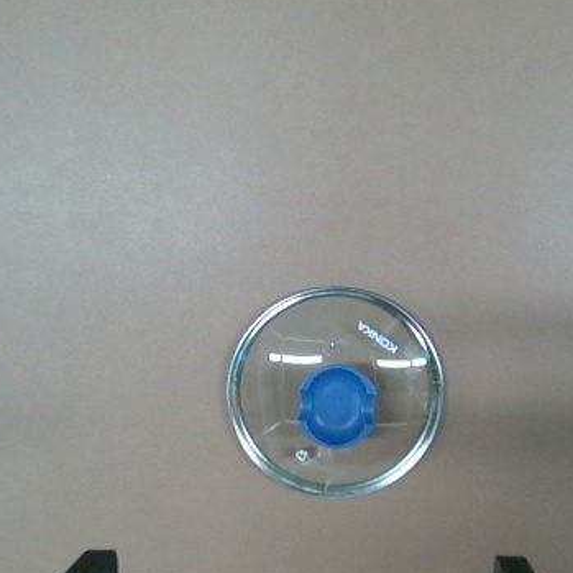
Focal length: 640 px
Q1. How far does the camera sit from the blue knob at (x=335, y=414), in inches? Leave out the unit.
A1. 18.1

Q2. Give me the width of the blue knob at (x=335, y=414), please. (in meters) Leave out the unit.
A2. 0.053

